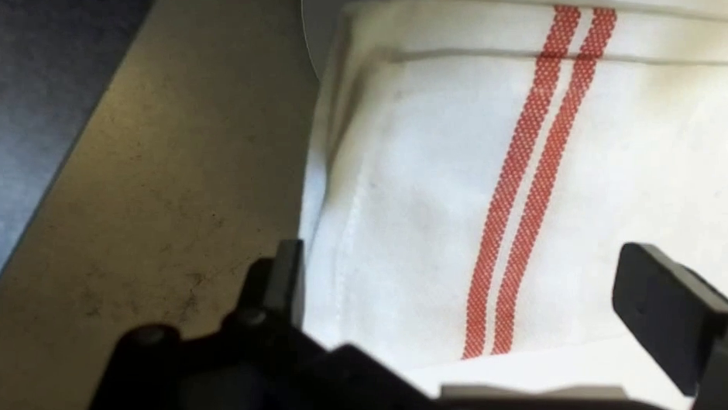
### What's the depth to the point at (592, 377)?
The point at (592, 377) sits about 0.261 meters away.

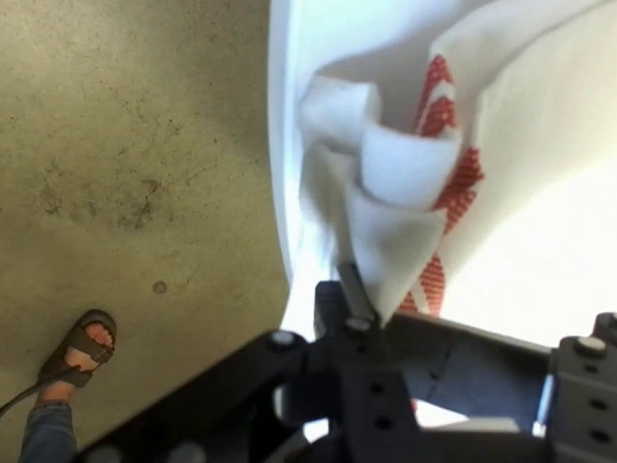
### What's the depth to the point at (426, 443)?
The point at (426, 443) sits about 0.085 meters away.

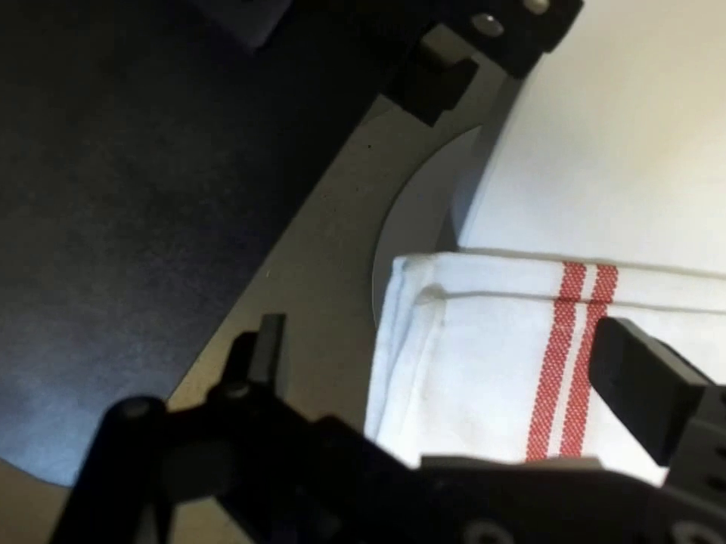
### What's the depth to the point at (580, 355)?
The point at (580, 355) sits about 0.227 meters away.

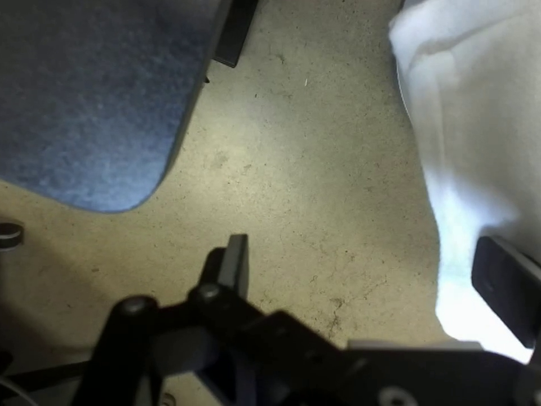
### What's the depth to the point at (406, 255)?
The point at (406, 255) sits about 1.042 meters away.

